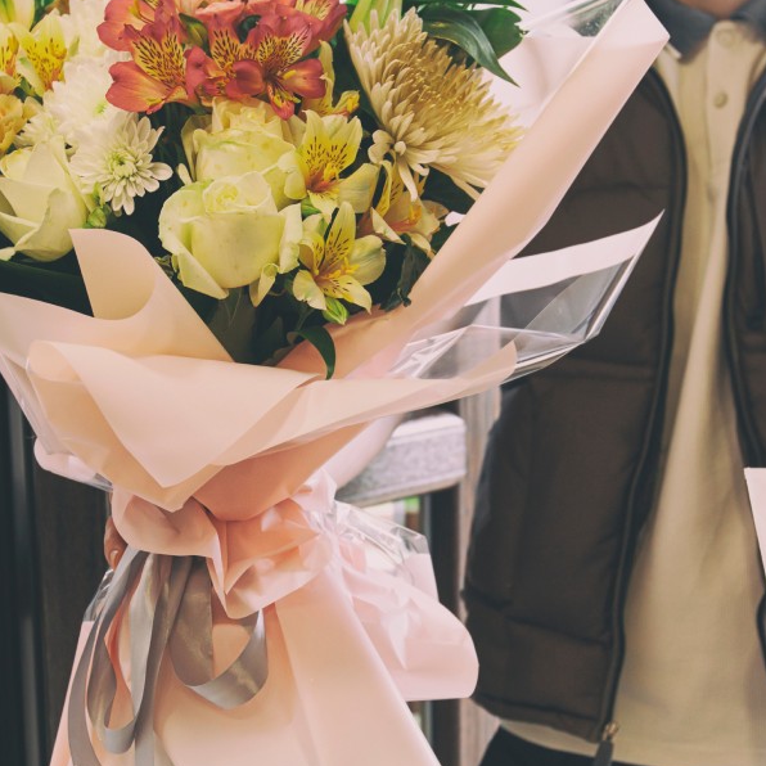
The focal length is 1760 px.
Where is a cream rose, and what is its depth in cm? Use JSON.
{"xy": [230, 235], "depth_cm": 90.7}
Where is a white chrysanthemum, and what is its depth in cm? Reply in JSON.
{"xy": [429, 106], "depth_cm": 94.7}
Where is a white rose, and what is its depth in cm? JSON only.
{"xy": [30, 203], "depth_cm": 93.3}
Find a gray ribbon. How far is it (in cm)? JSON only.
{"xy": [190, 652], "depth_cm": 101.8}
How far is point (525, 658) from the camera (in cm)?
135.9
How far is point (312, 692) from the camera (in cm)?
104.1
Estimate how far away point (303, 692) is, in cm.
104.0
